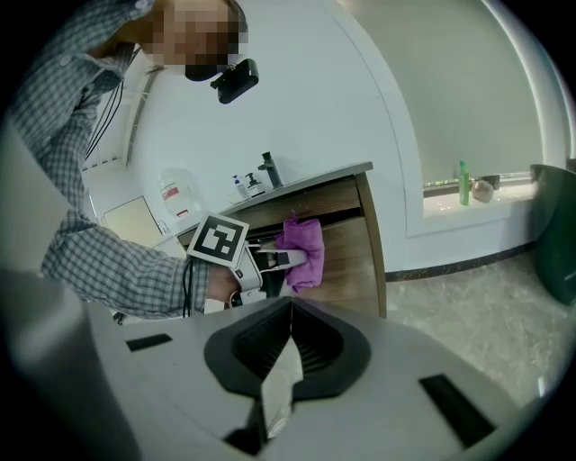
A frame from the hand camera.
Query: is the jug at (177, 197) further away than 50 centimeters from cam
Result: yes
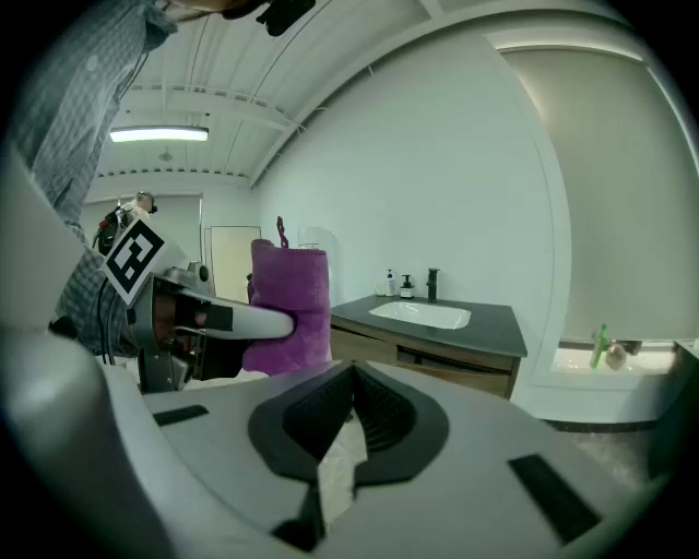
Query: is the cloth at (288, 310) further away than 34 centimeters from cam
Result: no
